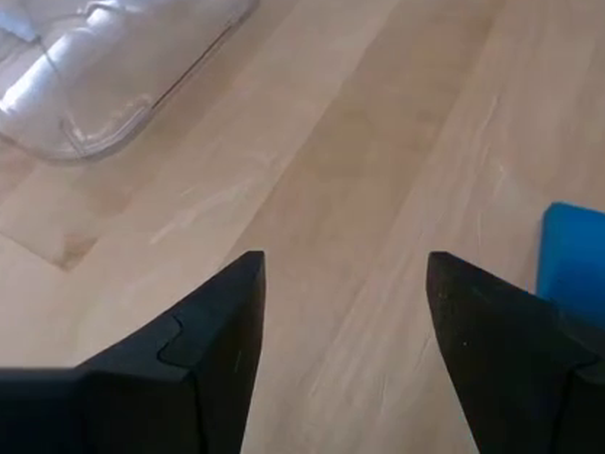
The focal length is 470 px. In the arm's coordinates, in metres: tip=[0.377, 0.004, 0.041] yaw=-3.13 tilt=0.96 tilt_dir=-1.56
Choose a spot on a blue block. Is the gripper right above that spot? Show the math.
Blue block: at (604, 260)
Spot straight below the gripper: (332, 344)
Gap right in the image ≈ 0.081 m
Gap up in the image ≈ 0.017 m
Image right, in the arm's axes = (cos(yaw), sin(yaw)) = (cos(-3.13), sin(-3.13)) = (-1.000, -0.012)
Image up, in the arm's axes = (-sin(yaw), cos(yaw)) = (0.012, -1.000)
Move = gap right × image right + gap up × image up = 0.081 × (-1.000, -0.012) + 0.017 × (0.012, -1.000) = (-0.081, -0.018) m
Goal = tip + move = (0.377, 0.004) + (-0.081, -0.018) = (0.296, -0.014) m
Length of the move = √((-0.081)² + (-0.018)²) = 0.083 m
Lined up (within 0.02 m)? 0.083 ≥ 0.02, so no
